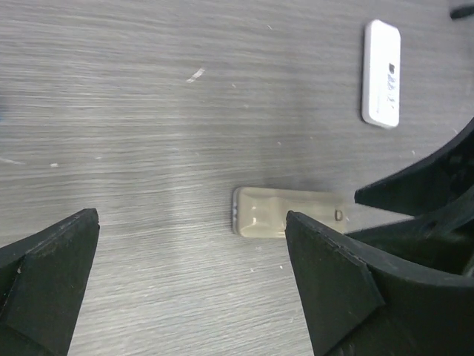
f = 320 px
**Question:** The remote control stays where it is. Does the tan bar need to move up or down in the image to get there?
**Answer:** Up

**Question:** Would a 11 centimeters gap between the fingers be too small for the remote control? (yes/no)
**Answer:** No

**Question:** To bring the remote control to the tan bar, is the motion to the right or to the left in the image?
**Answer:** Left

